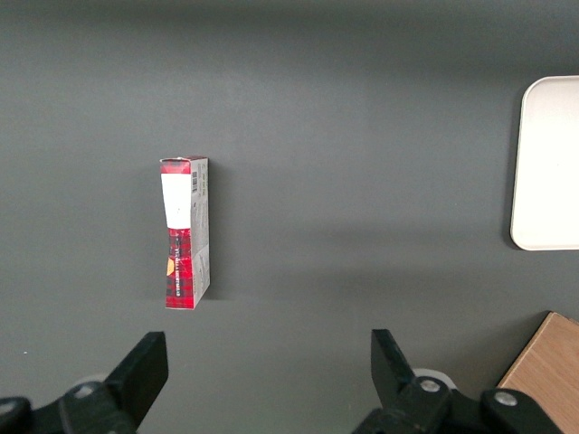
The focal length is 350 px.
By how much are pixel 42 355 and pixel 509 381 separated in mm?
777

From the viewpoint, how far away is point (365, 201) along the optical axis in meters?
0.536

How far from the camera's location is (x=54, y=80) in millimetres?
498

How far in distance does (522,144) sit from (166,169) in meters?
0.509

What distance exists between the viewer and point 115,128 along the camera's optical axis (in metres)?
0.511

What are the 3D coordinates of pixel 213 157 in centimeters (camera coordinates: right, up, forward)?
(-11.6, 9.5, 52.2)

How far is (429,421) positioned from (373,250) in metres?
0.478

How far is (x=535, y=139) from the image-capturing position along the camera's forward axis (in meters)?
0.521

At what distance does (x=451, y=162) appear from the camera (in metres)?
0.527

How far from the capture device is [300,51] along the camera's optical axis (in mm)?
495

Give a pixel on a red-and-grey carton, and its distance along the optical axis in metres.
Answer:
[185,235], 0.446 metres

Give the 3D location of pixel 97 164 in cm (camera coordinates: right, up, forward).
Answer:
(-29.0, 8.6, 52.0)

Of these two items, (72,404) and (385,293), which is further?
(385,293)

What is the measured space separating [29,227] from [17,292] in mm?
111

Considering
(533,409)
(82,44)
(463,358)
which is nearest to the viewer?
(533,409)

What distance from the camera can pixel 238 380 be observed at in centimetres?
59.1

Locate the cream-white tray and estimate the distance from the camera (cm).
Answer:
[549, 163], 52.8 cm

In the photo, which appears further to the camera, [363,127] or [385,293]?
[385,293]

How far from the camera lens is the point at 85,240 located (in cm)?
54.1
